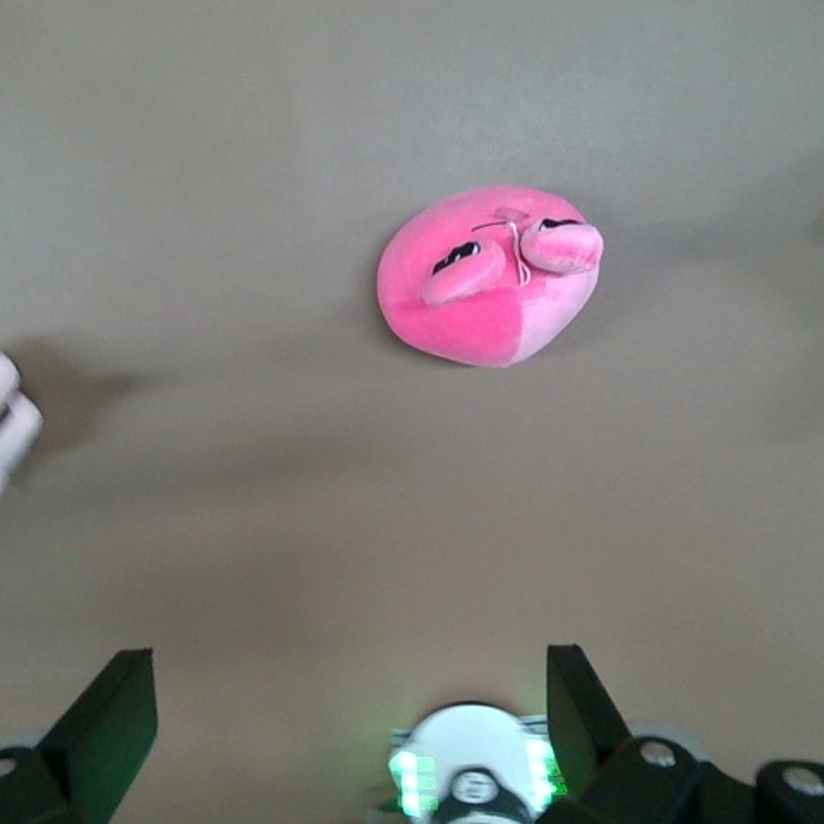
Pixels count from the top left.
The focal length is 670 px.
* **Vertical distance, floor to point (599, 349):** 0.00 m
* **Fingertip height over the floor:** 0.52 m
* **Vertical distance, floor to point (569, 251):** 0.19 m
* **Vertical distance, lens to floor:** 0.66 m
